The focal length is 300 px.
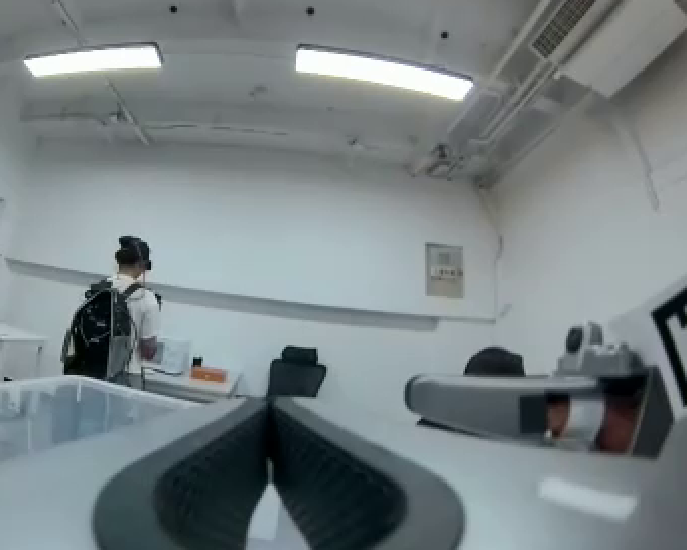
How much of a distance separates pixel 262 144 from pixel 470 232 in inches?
93.69

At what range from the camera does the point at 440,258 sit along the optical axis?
3.145 meters

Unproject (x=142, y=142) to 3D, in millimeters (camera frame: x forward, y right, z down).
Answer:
(2618, -2138, -1462)

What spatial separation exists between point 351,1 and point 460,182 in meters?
2.236

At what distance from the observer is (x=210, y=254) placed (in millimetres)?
2639

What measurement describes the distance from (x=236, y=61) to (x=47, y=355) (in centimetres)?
346.8

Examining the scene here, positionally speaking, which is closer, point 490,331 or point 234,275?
point 234,275

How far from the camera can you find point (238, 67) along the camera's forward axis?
6.856ft

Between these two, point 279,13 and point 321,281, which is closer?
point 279,13

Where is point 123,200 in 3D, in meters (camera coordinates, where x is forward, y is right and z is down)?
(2.495, -2.209, -0.751)

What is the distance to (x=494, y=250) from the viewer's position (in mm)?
3309

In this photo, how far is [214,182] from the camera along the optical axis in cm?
274.1

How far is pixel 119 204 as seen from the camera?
248.1cm

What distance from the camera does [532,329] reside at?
2692mm

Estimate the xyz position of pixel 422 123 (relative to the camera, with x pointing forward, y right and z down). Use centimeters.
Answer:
(285.0, 82.8, -145.6)

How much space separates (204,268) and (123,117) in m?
1.707

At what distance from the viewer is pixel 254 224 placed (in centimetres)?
277.5

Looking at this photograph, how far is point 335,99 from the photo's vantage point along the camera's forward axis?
2.546 m

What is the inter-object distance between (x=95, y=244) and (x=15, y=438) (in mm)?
3019

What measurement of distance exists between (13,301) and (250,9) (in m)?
3.801

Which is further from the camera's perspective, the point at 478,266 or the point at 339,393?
the point at 478,266
